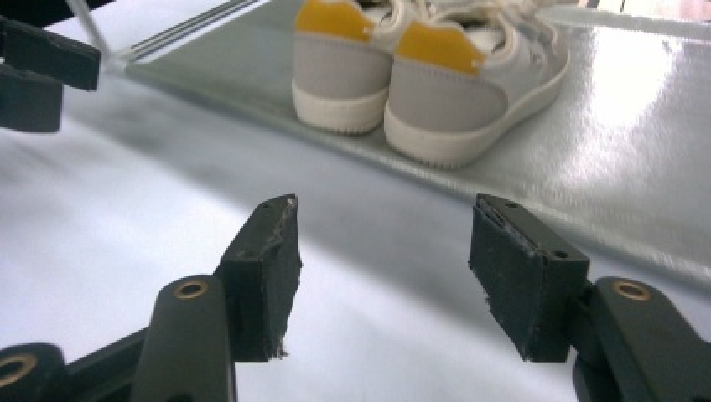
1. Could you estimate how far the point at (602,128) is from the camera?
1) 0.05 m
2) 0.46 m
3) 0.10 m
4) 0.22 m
4) 0.22 m
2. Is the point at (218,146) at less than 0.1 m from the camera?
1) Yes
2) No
2) No
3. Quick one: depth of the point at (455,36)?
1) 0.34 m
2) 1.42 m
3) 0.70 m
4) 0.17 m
4) 0.17 m
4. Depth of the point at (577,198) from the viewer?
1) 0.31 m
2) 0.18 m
2) 0.18 m
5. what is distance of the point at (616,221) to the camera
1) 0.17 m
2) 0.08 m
1) 0.17 m
